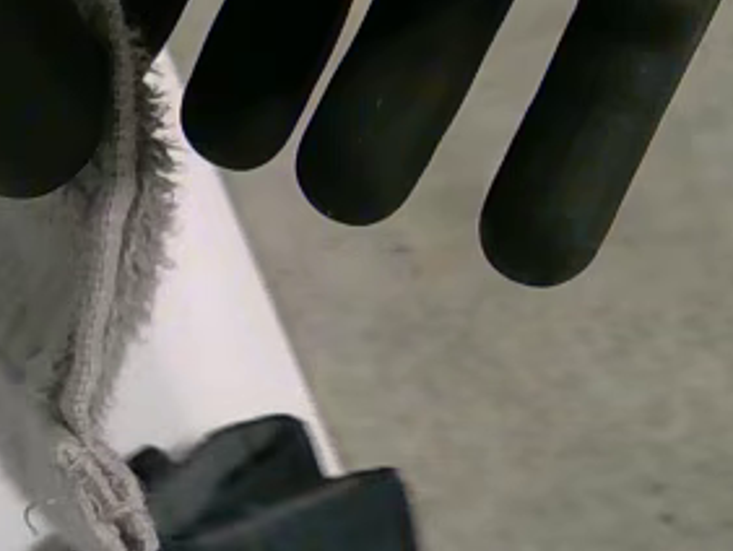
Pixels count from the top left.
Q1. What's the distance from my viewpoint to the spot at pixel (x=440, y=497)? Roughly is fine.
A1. Close to 30 in.

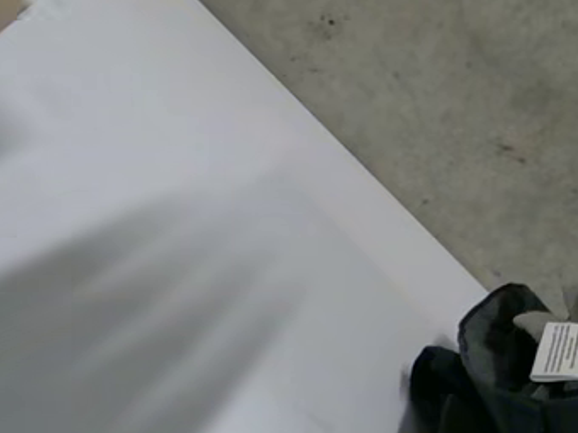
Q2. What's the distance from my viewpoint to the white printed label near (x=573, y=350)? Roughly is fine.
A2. Close to 12 in.

